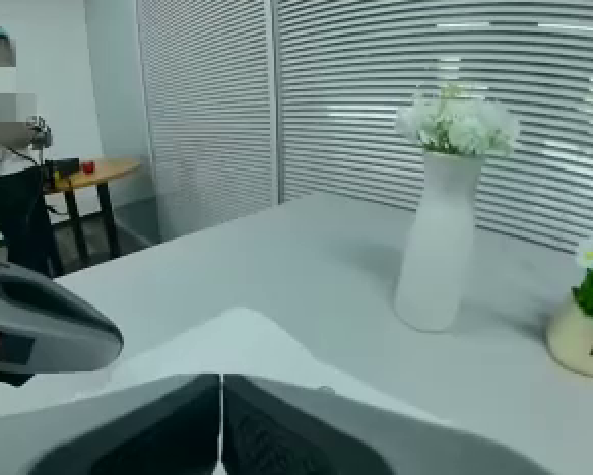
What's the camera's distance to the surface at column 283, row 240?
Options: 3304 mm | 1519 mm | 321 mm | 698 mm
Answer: 698 mm
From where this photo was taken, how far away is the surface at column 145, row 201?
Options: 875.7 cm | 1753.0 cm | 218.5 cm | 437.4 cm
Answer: 218.5 cm
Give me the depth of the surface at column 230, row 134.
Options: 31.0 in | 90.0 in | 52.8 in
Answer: 52.8 in
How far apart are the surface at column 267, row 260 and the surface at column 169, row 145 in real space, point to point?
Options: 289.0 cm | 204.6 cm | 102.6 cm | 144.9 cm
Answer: 144.9 cm
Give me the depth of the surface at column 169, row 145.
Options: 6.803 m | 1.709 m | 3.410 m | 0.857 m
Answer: 1.709 m
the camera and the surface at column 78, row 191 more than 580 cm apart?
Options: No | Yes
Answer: No
